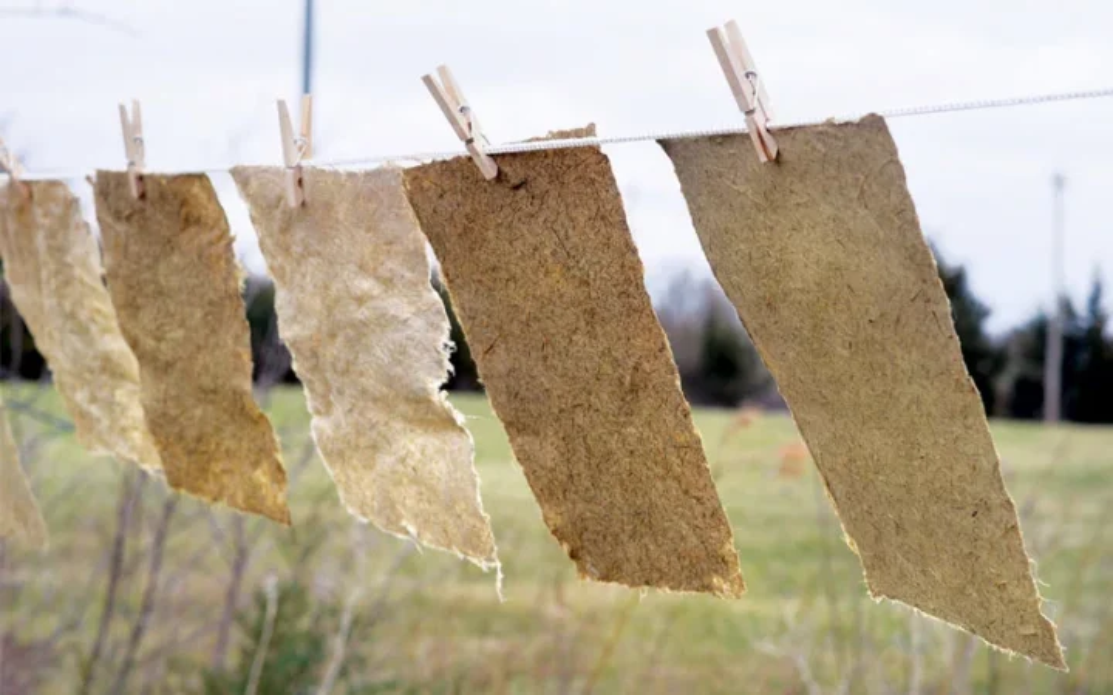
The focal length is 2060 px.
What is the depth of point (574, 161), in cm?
113.3
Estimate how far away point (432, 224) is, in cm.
118.8
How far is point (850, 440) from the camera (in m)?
1.062
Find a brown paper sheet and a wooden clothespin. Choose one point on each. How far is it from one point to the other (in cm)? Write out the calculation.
Brown paper sheet: pixel (871, 366), depth ≈ 104.4 cm
Wooden clothespin: pixel (745, 85), depth ≈ 104.3 cm
Gap in the image plane ≈ 15.6 cm
Depth gap = 104.4 − 104.3 = 0.1 cm
Distance = √(gap in the image plane² + depth gap²) = √(15.6² + 0.1²) = 15.6 cm
